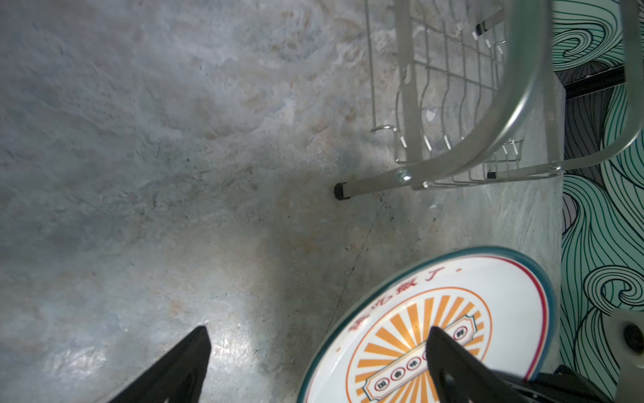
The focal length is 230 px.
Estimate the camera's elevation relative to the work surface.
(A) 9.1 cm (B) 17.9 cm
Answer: B
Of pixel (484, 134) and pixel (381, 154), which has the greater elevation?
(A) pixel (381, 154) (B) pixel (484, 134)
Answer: B
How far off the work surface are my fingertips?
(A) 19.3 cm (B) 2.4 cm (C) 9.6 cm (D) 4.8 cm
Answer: C
